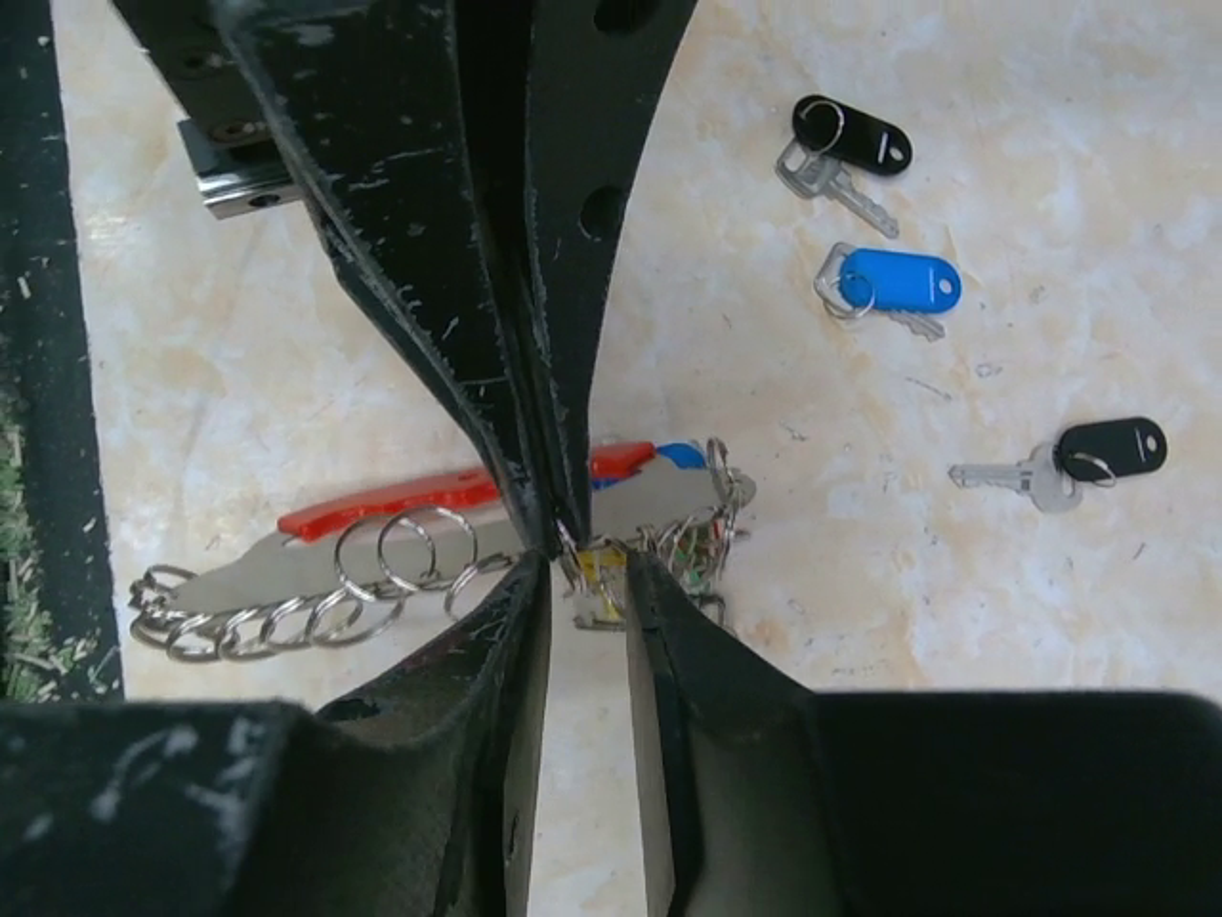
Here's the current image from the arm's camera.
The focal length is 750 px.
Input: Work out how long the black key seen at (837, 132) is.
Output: 4.9 cm.
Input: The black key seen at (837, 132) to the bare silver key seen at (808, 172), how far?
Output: 1.6 cm.
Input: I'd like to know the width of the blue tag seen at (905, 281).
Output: 2.1 cm.
